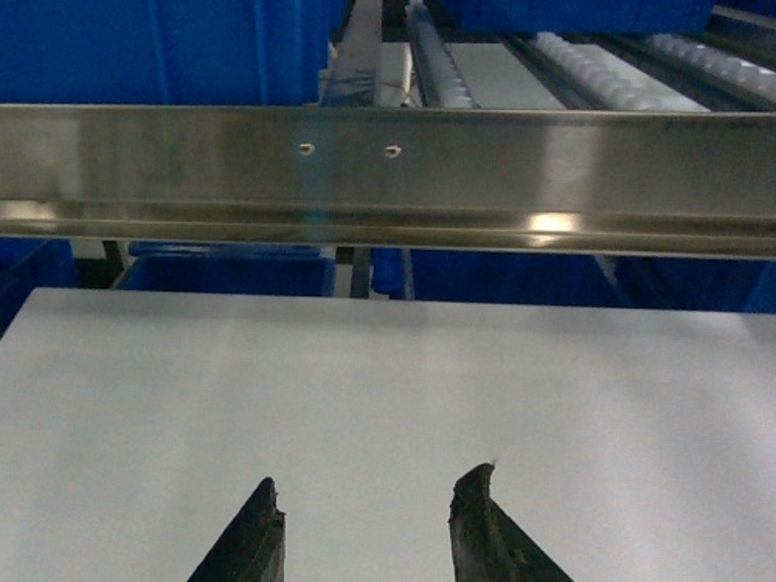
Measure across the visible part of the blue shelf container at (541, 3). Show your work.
Physical size ≈ 31.9 cm
Edges: (446, 3), (714, 3)
Apparent size = 714 - 446 = 268 px
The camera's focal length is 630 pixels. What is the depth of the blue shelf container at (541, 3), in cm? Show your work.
Depth = focal length · physical size / apparent size = 630 · 31.9 / 268 = 75.0 cm
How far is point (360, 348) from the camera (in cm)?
47.5
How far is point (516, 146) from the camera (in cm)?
38.3
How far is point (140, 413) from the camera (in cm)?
44.3
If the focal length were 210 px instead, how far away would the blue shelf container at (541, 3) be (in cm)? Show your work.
Depth = focal length · physical size / apparent size = 210 · 31.9 / 268 = 25.0 cm
